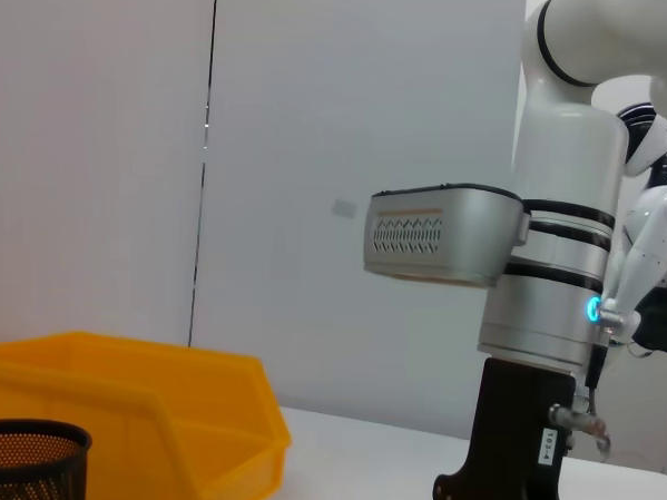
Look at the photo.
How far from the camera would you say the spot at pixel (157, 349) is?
22.3 inches
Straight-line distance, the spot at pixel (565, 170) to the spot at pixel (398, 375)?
18.7 inches
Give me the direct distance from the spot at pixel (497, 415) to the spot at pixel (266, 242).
20.1 inches
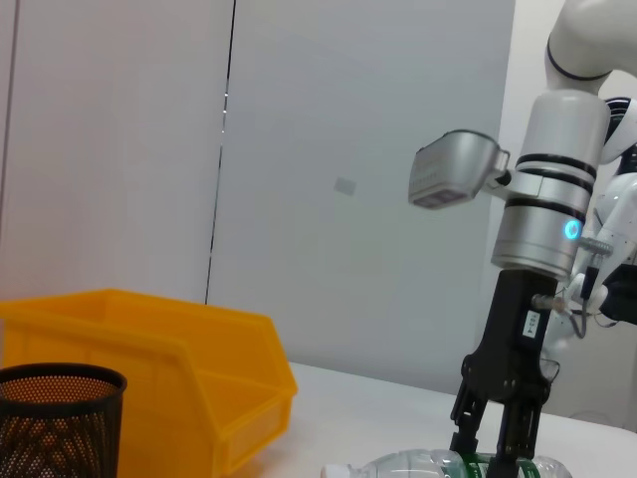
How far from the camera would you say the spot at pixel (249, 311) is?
35.3 inches
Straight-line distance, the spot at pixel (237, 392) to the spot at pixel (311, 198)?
15.1 inches
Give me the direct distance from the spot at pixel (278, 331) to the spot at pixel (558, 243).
20.1 inches
